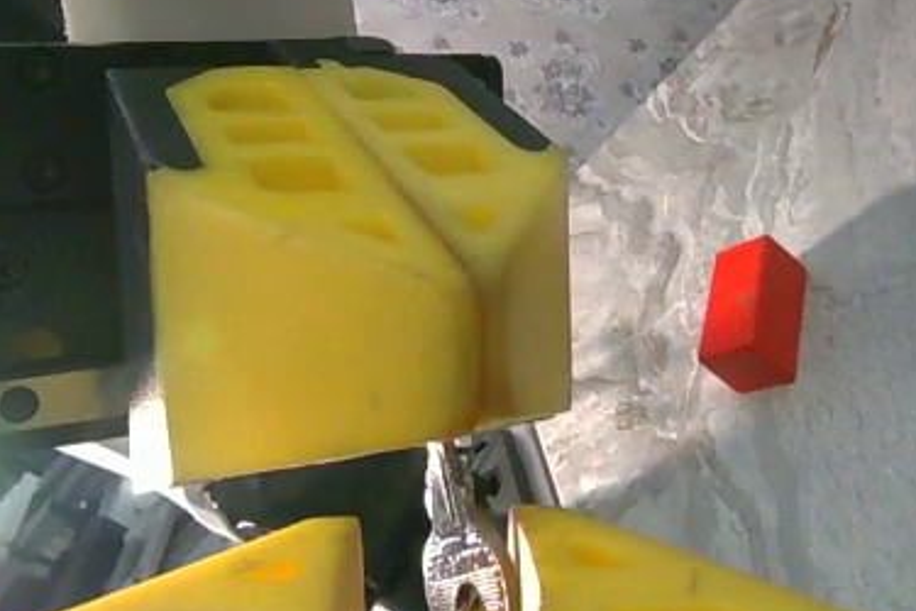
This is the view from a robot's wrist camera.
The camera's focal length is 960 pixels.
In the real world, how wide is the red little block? 1.6 inches
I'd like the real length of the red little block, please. 2.7 inches
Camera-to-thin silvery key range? 16.6 inches
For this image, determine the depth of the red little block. 15.4 inches
